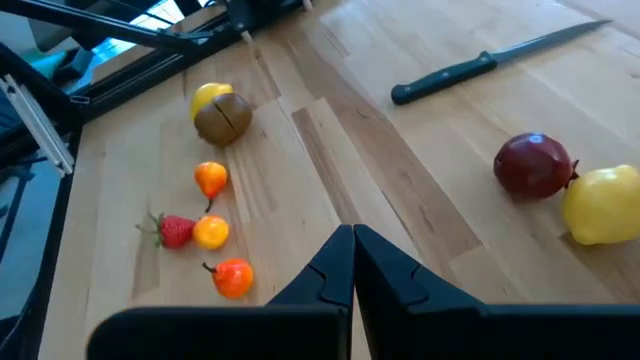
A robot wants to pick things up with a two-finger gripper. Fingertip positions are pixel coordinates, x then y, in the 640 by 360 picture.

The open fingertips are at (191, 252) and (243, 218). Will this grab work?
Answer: Yes

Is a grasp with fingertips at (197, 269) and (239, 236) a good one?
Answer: No

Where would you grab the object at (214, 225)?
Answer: [[199, 260], [234, 214]]

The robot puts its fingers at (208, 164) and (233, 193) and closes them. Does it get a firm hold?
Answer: Yes

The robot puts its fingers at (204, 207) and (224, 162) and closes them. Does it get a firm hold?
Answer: Yes

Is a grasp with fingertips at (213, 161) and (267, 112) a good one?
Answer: No

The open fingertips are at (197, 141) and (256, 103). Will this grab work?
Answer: Yes

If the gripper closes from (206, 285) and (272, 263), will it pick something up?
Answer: Yes

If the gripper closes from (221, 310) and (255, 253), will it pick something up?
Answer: Yes

